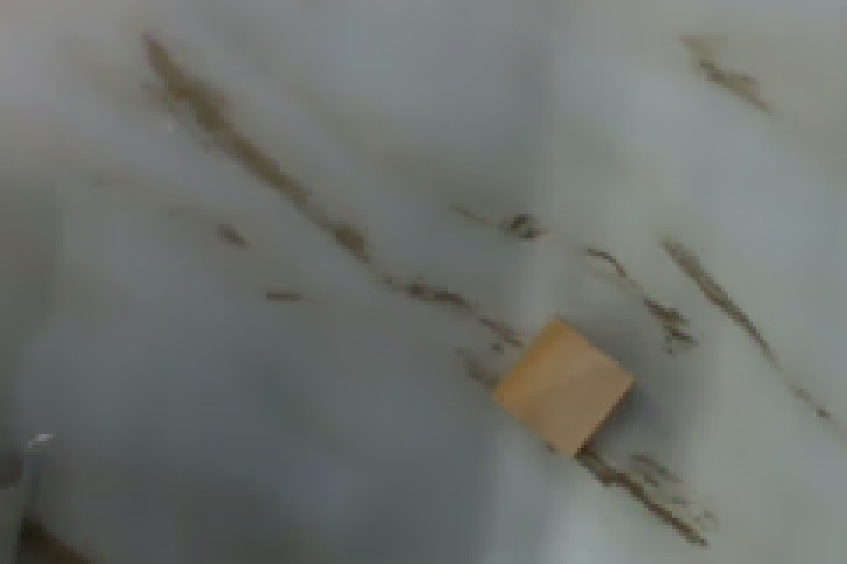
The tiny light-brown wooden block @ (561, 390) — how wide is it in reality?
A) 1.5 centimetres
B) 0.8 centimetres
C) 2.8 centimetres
C) 2.8 centimetres
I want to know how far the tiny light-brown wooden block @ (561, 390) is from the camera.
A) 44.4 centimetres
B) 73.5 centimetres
A) 44.4 centimetres
